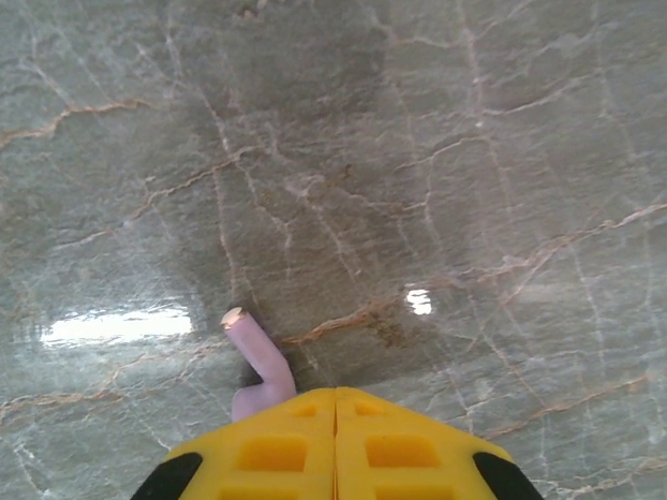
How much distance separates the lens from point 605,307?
3.83 inches

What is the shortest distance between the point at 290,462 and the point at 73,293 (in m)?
0.055

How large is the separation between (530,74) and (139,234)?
0.078m

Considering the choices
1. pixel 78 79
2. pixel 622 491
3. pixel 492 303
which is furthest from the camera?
pixel 622 491

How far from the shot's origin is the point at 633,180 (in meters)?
0.085

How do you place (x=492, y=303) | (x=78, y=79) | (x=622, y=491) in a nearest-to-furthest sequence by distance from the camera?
1. (x=78, y=79)
2. (x=492, y=303)
3. (x=622, y=491)

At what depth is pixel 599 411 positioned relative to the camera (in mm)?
112

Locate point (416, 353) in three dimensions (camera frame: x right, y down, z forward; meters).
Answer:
(0.019, 0.024, 0.098)

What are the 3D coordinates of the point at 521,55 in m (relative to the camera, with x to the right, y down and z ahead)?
(0.033, -0.034, 0.073)

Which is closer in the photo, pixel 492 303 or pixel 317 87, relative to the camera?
pixel 317 87

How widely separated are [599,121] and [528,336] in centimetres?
4.9

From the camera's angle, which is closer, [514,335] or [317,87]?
[317,87]

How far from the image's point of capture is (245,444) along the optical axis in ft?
0.224

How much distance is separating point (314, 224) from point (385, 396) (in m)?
0.048

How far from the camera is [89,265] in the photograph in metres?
0.082

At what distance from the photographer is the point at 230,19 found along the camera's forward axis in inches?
2.64

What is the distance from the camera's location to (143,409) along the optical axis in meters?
0.098

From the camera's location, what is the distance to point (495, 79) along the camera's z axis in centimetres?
7.4

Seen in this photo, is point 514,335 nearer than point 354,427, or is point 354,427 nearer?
point 354,427

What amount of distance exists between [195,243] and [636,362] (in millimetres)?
111

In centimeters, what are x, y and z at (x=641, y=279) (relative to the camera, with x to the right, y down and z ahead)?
(7.1, 0.7, 9.5)

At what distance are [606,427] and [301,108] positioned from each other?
4.60 inches

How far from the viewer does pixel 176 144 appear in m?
0.074
